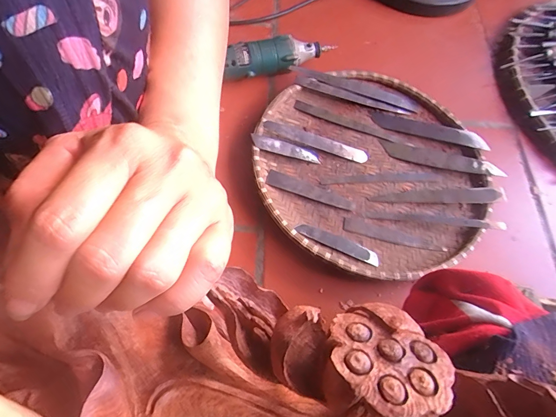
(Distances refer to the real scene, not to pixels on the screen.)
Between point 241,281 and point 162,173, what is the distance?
0.193 feet

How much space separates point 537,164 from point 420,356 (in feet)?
1.76

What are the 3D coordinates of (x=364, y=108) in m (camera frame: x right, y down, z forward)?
(0.139, -0.161, 0.551)

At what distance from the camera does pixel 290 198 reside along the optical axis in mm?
474

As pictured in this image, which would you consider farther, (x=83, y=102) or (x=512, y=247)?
(x=512, y=247)

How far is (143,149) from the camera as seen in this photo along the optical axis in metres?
0.13

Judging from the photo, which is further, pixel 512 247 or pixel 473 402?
pixel 512 247

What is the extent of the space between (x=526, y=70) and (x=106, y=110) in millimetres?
683

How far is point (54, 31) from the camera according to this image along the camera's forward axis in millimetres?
123

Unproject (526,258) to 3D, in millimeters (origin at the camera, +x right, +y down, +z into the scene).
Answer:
(324, 65, 446)

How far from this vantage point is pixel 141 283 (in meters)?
0.12

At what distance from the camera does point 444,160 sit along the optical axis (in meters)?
0.51

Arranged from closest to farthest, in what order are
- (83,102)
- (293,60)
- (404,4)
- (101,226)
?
1. (101,226)
2. (83,102)
3. (293,60)
4. (404,4)

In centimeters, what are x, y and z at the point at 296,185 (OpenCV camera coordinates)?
(2.6, -3.1, 47.6)

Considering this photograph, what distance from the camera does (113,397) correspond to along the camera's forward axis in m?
0.15

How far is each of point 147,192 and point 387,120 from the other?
1.621 feet

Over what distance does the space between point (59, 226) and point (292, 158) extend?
40.9cm

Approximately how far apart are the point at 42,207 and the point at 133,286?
38 millimetres

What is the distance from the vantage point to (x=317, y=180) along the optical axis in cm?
49.5

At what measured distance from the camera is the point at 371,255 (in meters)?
0.44

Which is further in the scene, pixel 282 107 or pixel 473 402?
pixel 282 107

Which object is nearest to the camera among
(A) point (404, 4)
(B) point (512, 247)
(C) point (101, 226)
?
(C) point (101, 226)

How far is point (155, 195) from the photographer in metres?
0.13
